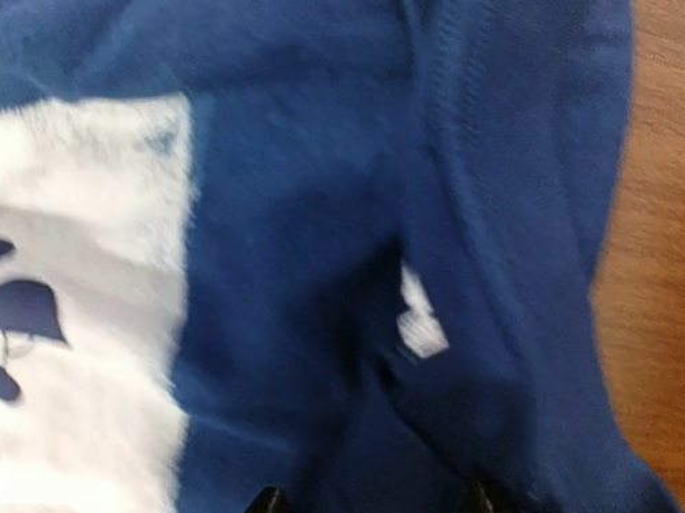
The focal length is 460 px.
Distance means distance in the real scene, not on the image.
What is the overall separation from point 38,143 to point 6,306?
4.5 cm

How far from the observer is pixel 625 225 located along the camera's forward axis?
9.8cm

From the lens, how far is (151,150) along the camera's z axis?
10.1cm

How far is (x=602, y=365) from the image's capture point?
0.098m

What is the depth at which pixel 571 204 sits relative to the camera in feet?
0.306

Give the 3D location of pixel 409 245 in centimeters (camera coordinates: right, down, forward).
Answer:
(1.4, -0.2, 9.5)

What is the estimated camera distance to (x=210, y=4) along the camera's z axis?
90 millimetres

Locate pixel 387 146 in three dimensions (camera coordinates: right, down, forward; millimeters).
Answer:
(9, -23, 96)

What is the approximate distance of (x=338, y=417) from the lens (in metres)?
0.098

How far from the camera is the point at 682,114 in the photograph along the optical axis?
0.316 feet

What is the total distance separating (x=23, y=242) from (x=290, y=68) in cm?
8.3

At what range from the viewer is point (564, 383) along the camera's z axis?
3.57 inches

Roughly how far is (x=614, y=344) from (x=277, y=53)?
10.4cm

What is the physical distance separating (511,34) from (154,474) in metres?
0.134

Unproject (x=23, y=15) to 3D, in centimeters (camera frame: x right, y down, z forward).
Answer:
(-8.1, -6.0, 8.6)

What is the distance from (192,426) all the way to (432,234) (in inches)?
2.78

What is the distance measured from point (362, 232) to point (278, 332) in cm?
2.8

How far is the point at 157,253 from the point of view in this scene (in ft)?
0.330
